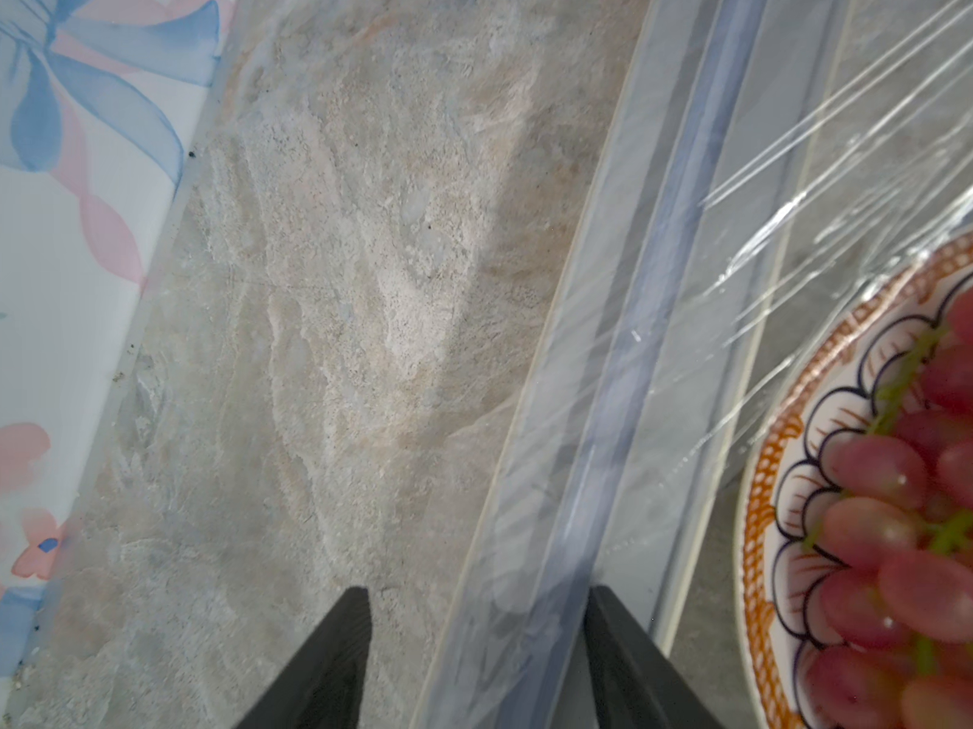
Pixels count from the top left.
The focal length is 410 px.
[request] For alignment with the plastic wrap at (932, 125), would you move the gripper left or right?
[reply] Right.
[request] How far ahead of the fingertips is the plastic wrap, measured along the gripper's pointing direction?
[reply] The plastic wrap is 4.2 inches ahead.
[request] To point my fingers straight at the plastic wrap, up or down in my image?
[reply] Up, in the image.
